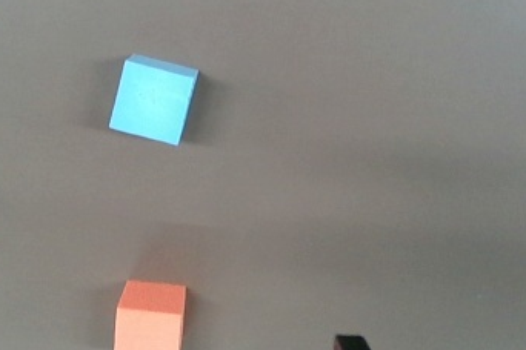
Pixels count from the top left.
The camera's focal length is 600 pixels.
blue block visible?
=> yes
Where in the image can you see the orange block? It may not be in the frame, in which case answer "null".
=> <151, 327>
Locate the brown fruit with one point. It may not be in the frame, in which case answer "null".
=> null
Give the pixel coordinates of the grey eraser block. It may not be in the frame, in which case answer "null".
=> null
